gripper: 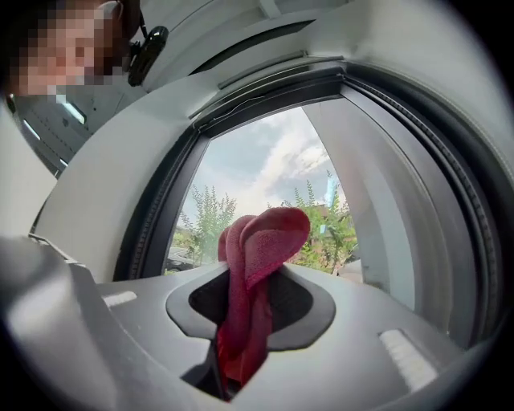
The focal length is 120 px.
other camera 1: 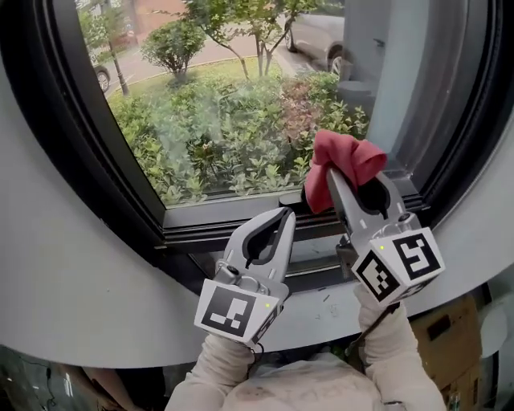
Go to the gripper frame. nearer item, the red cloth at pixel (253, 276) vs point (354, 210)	The red cloth at pixel (253, 276)
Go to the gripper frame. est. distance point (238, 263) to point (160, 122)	23 in
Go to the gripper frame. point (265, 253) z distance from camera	3 in
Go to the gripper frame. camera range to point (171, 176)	14 in
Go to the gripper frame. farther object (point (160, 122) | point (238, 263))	Point (160, 122)
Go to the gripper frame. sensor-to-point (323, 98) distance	15 in
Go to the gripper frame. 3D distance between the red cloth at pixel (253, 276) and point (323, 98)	25 in
